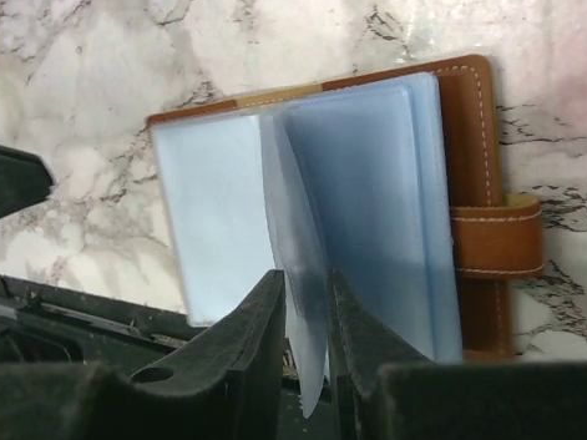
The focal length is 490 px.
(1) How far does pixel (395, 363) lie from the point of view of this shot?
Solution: 7.8 cm
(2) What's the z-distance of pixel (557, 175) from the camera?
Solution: 13.5 cm
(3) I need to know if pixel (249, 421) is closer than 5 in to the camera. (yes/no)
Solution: yes
